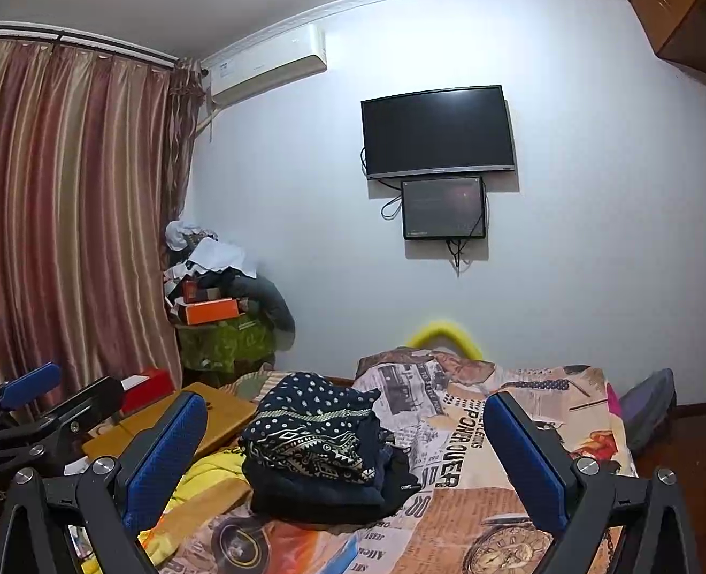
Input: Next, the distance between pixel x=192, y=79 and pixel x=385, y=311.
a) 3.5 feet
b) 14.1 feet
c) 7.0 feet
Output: c
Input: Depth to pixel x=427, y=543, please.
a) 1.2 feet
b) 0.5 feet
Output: a
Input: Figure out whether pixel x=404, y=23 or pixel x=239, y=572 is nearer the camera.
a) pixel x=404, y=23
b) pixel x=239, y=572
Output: b
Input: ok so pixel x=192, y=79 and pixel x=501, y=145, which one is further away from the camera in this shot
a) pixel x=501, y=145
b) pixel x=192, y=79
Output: b
